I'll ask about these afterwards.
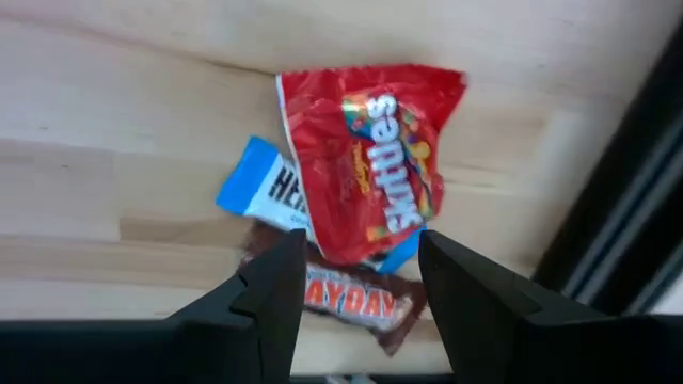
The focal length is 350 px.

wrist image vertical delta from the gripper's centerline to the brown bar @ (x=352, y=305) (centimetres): down 6
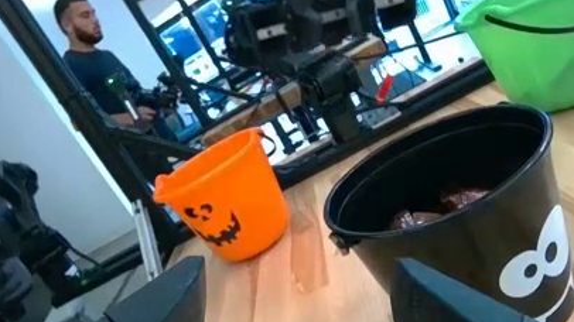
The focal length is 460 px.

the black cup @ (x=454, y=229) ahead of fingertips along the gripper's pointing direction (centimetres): 12
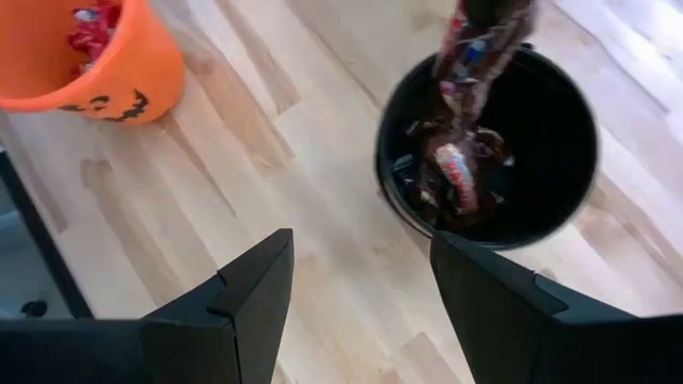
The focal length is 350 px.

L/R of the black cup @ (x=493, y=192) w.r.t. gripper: right
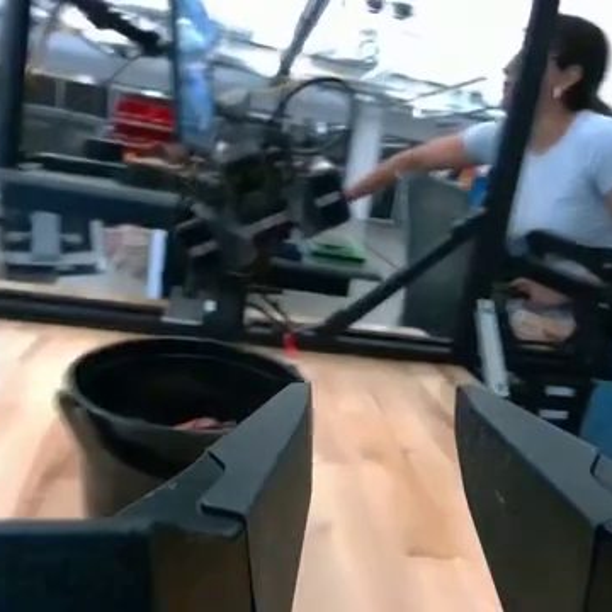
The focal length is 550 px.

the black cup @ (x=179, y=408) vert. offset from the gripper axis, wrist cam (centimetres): down 15
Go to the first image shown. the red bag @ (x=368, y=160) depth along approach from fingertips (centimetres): 3
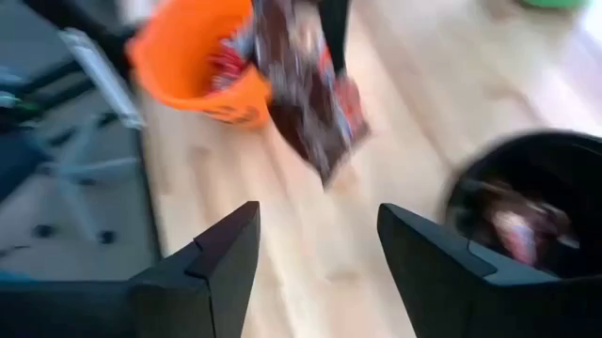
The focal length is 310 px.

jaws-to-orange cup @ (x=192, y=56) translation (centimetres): left 15, then up 5, then forward 33
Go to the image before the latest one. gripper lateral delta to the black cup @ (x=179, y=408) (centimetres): left 13
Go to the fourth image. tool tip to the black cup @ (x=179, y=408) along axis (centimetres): 26
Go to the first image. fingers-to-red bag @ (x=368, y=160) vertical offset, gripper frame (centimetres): up 2
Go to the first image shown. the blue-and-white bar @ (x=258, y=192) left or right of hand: left
